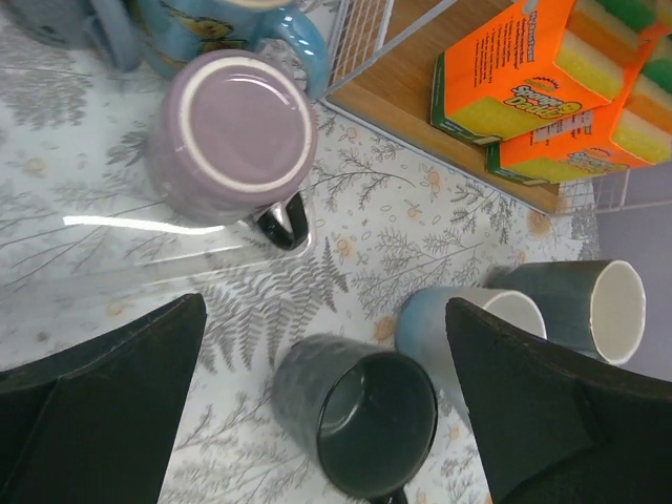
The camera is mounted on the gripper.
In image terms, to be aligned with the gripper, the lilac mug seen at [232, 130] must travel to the right.
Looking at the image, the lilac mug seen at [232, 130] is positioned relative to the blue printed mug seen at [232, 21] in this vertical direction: down.
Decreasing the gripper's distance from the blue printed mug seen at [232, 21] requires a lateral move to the left.
